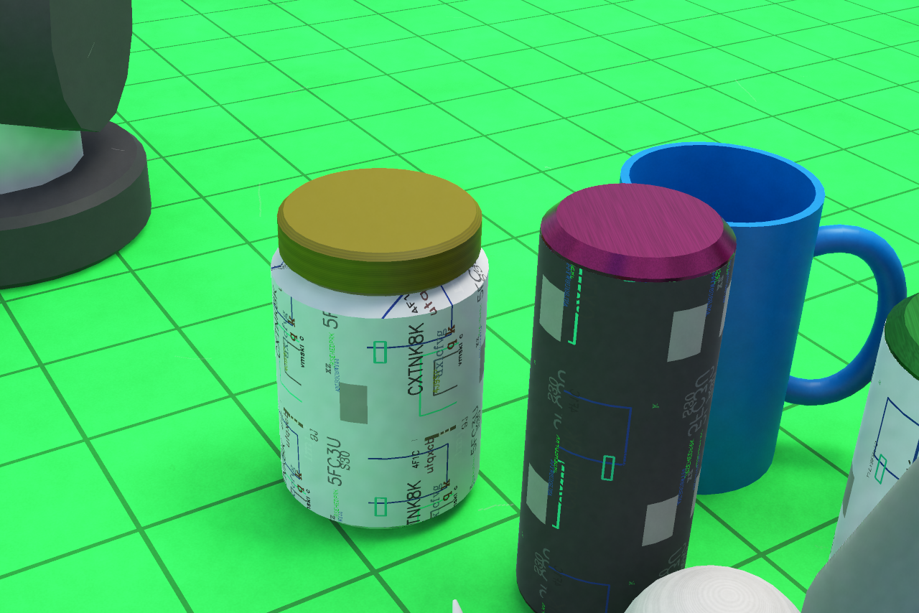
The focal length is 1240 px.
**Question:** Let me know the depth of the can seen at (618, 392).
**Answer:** Around 33.1 cm

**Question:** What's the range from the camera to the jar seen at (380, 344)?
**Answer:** Around 37.9 cm

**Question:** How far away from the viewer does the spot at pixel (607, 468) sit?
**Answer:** Around 34.4 cm

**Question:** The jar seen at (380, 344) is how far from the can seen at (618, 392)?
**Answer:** Around 8.3 cm

